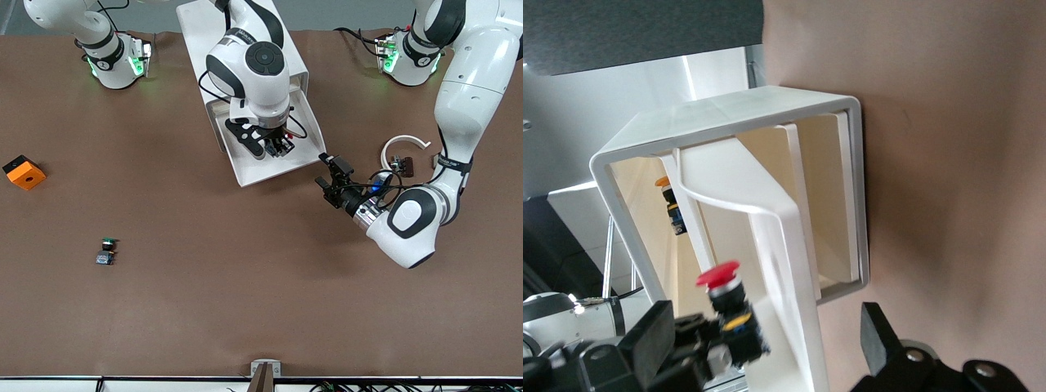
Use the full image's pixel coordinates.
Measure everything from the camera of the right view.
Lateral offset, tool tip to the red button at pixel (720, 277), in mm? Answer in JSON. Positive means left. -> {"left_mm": 58}
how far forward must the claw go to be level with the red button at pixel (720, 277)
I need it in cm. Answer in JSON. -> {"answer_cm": 15.4}
